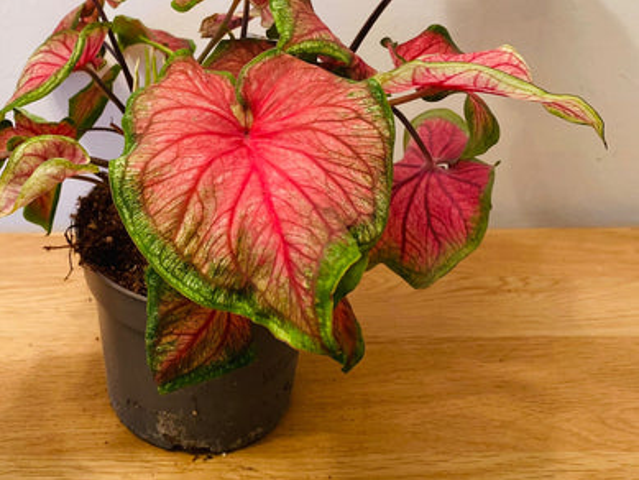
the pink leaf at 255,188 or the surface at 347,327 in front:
The pink leaf at 255,188
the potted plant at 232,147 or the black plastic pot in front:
The potted plant
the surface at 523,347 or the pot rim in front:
The pot rim
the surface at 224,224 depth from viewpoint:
0.497 m
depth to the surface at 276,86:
0.540 m
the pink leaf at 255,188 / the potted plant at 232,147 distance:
0.025 m
